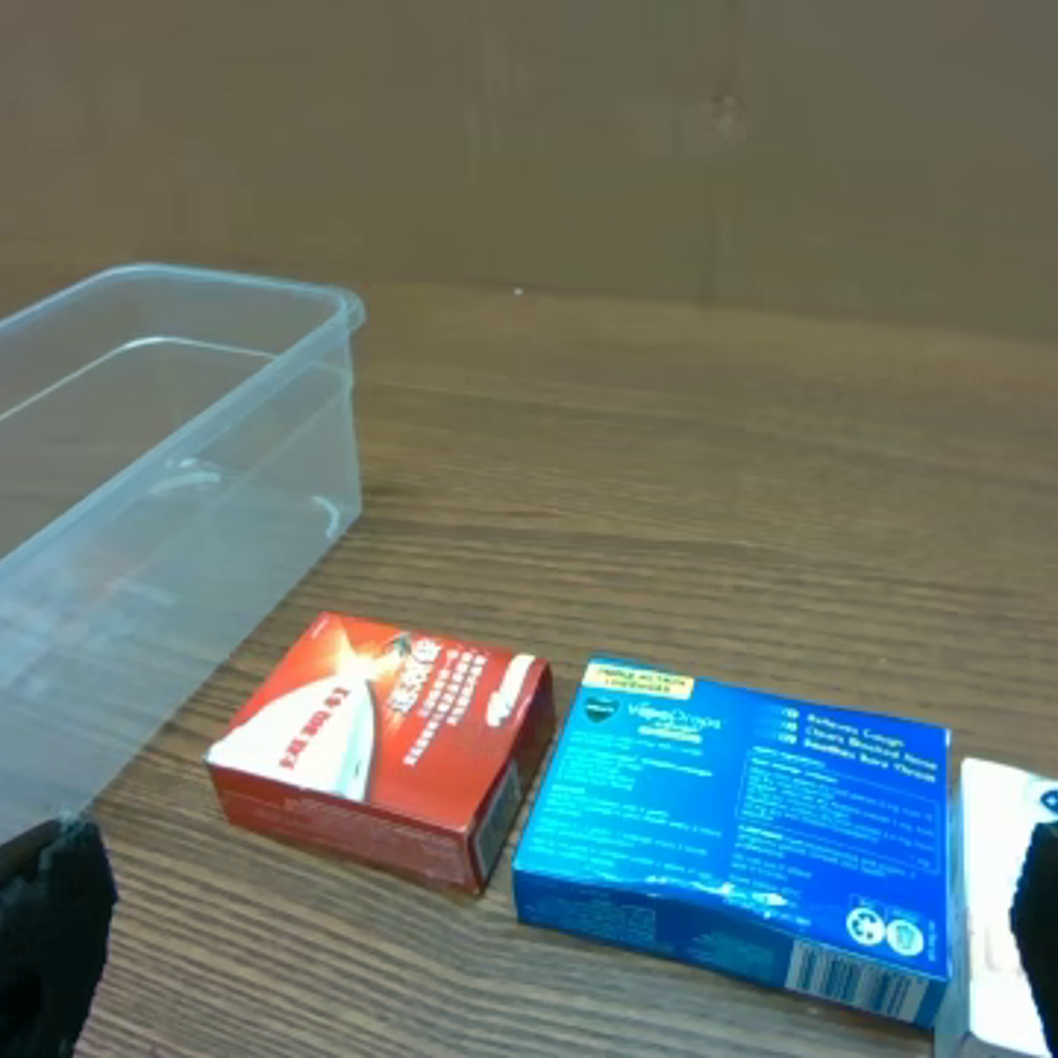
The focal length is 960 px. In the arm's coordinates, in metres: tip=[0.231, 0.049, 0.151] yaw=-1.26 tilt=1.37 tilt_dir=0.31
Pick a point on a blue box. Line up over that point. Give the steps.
Blue box: at (736, 833)
Going straight down, the gripper lands: below the picture
Offset right in the picture ~ 0.048 m
Offset up in the picture ~ 0.102 m
Picture right, in the arm's axes = (cos(yaw), sin(yaw)) = (cos(-1.26), sin(-1.26)) = (0.306, -0.952)
Picture up, in the arm's axes = (-sin(yaw), cos(yaw)) = (0.952, 0.306)
Move = offset right * picture right + offset up * picture up = 0.048 * (0.306, -0.952) + 0.102 * (0.952, 0.306) = (0.112, -0.014) m
Goal = tip + move = (0.231, 0.049) + (0.112, -0.014) = (0.343, 0.035) m
Length of the move = sqrt(0.112**2 + (-0.014)**2) = 0.113 m
Already lined up (within 0.02 m)? 0.113 >= 0.02, so no
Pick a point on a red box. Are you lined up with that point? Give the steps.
Red box: at (386, 745)
Going straight down, the gripper lands: below the picture
Offset right in the picture ~ -0.051 m
Offset up in the picture ~ 0.135 m
Picture right, in the arm's axes = (cos(yaw), sin(yaw)) = (cos(-1.26), sin(-1.26)) = (0.306, -0.952)
Picture up, in the arm's axes = (-sin(yaw), cos(yaw)) = (0.952, 0.306)
Move = offset right * picture right + offset up * picture up = -0.051 * (0.306, -0.952) + 0.135 * (0.952, 0.306) = (0.113, 0.090) m
Goal = tip + move = (0.231, 0.049) + (0.113, 0.090) = (0.344, 0.139) m
Length of the move = sqrt(0.113**2 + 0.090**2) = 0.144 m
Lined up (within 0.02 m)? 0.144 >= 0.02, so no
